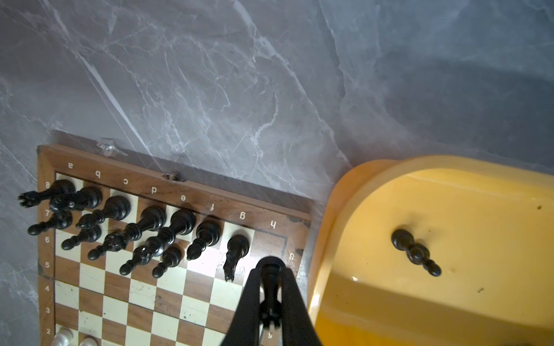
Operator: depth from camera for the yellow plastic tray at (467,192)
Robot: Roughly 15 cm
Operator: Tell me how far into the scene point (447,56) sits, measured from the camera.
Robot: Roughly 14 cm
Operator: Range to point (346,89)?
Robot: Roughly 15 cm
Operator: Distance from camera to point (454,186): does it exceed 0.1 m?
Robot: Yes
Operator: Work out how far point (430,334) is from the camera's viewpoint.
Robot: Roughly 17 cm
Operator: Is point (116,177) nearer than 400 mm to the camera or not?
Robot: Yes
